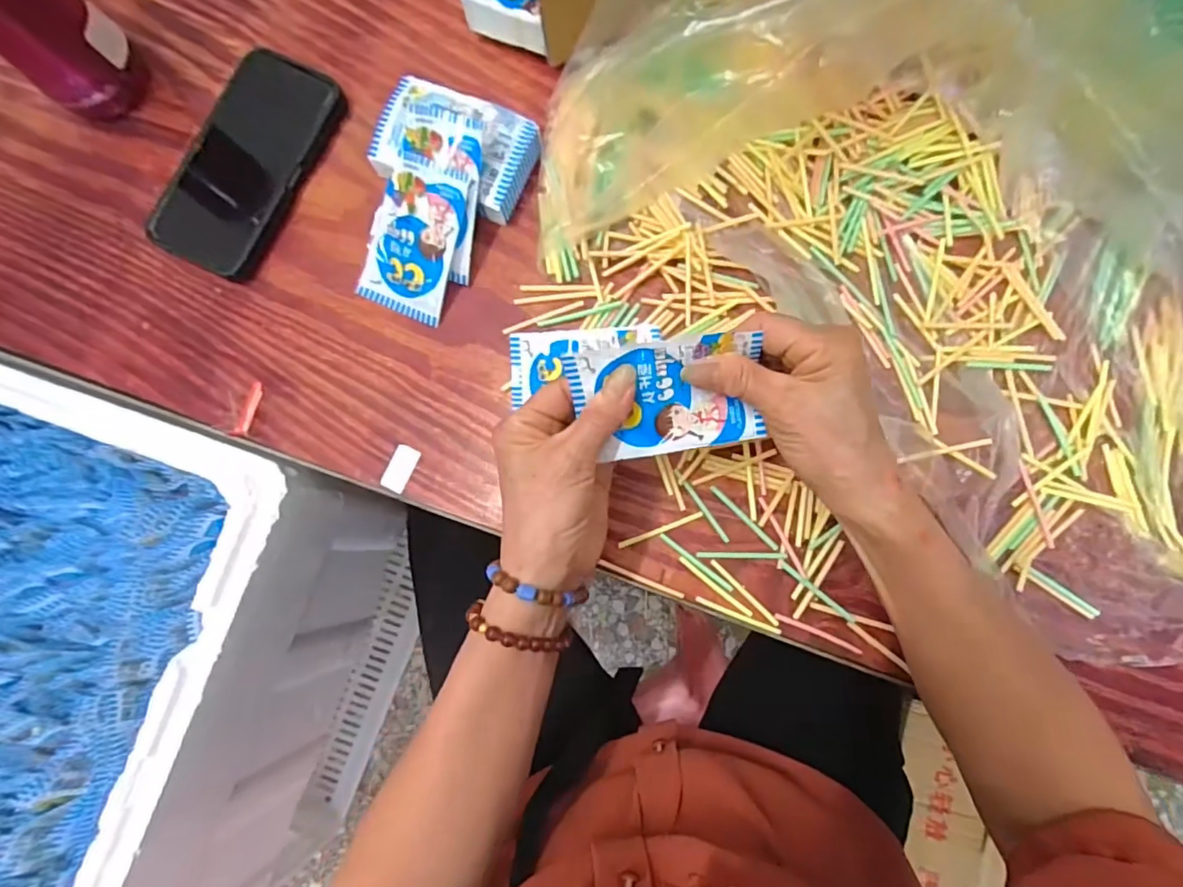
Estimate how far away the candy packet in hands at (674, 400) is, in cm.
30.6
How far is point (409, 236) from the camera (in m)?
0.392
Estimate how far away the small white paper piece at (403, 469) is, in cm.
39.6
